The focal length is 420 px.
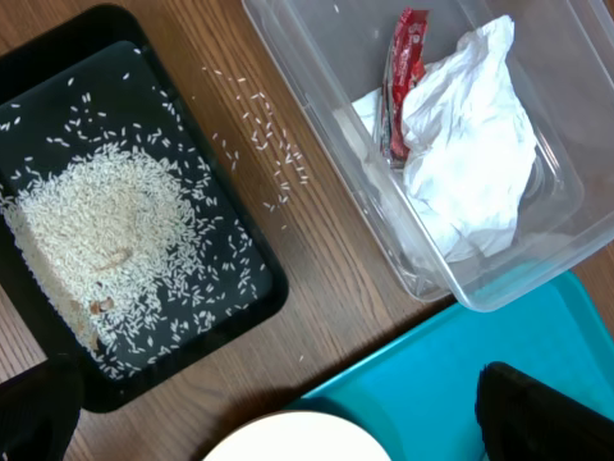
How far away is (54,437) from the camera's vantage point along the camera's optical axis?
0.266 ft

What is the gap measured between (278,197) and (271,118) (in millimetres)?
69

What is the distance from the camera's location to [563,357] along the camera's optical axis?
0.399 metres

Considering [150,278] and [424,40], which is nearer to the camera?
[150,278]

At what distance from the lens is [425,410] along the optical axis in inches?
14.93

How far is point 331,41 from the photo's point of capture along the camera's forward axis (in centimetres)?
35.9

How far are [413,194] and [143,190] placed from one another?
0.726 ft

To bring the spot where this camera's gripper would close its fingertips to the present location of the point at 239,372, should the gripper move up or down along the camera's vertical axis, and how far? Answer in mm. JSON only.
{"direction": "down", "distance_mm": 88}

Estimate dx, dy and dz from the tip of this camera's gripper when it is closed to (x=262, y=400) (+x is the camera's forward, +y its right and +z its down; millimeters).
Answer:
(265, -32, 114)

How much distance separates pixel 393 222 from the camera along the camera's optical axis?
360 mm

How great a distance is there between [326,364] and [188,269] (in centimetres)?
14.6

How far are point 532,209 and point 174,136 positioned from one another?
326 mm

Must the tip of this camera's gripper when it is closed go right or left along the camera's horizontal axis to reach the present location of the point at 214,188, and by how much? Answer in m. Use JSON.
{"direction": "left", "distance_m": 0.072}

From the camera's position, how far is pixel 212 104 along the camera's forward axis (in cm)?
35.1

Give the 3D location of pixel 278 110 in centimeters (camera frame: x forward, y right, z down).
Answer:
(35.9, -2.5, -10.3)

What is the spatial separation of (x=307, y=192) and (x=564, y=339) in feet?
0.909

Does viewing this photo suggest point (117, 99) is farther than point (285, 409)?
No

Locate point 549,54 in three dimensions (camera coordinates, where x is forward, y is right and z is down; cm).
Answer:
(34.1, 19.3, -14.0)

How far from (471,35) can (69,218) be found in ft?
1.169

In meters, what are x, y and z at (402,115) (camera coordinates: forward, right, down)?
(0.342, 0.077, -0.093)

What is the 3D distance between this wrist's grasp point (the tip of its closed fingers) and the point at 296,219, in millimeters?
272

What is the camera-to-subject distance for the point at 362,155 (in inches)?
13.71

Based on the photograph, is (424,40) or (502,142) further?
(424,40)

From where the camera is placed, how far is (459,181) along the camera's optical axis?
1.114 ft

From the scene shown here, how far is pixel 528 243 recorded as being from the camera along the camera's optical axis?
38.3 cm
